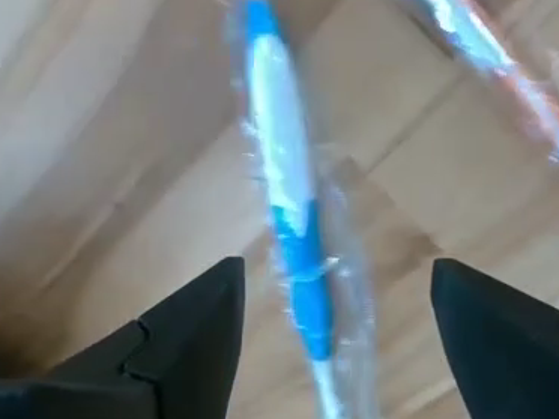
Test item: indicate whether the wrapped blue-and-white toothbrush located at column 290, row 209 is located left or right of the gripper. Left.
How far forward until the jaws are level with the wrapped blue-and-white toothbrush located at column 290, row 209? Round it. 4 cm.
